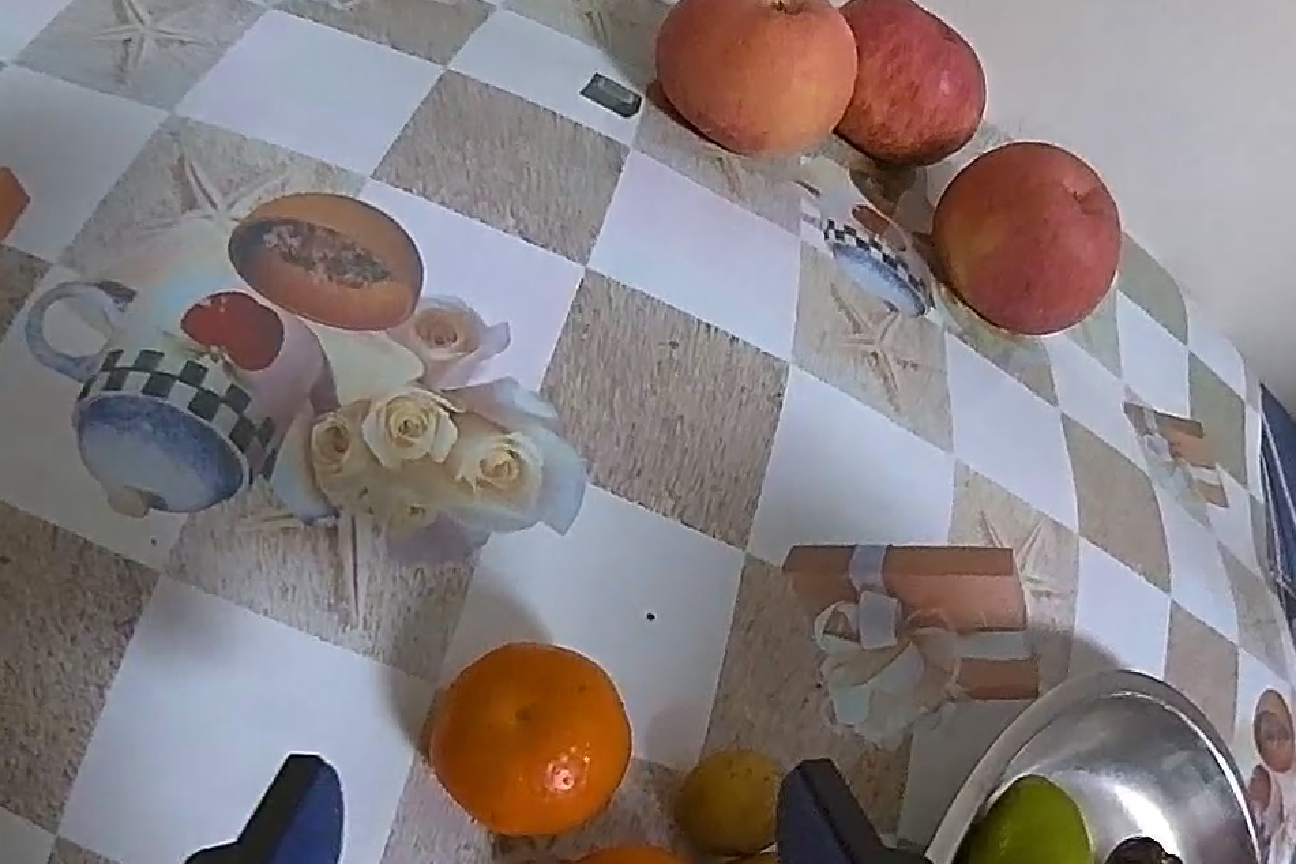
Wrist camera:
Judging by the image, how wide do you think the orange at pixel <525, 742> is?
=> 3.8 cm
distance the orange at pixel <525, 742> and the steel bowl at pixel <1123, 742>
=> 21.1 cm
What's the camera depth reading for the orange at pixel <525, 742>?
=> 15.4 cm
